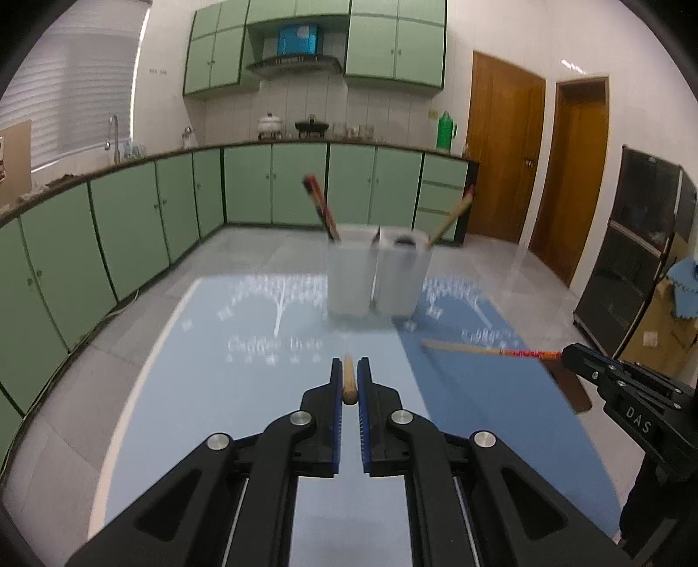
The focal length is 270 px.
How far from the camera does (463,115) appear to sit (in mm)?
1984

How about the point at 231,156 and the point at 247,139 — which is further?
the point at 247,139

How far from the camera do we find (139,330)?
1014mm

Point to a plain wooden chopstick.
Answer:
(349, 384)

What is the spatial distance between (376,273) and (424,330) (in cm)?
11.7

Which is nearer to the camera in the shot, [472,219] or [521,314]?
[521,314]

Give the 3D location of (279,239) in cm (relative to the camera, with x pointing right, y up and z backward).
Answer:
(-54.9, 45.4, -204.8)

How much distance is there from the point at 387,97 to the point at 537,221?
2.04 m

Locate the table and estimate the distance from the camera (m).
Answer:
(236, 407), 0.257 m

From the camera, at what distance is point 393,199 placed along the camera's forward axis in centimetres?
202.3

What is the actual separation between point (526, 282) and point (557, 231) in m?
1.02

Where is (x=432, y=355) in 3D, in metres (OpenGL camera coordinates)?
(0.115, -0.082, -0.352)

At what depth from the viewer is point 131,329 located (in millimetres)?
1011

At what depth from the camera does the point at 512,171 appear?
2.21m

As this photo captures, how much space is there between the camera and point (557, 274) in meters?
2.00

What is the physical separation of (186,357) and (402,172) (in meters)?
2.01

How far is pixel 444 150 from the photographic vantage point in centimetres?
181.3

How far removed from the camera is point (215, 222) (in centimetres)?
205.2
